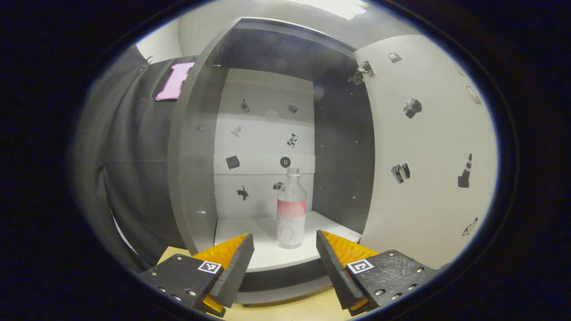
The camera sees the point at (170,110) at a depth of 47.9 cm.
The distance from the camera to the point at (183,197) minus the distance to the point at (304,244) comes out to -15.7 cm.
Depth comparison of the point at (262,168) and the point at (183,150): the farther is the point at (262,168).
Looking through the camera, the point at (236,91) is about 42.1 cm away.
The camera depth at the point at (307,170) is 51.9 cm.
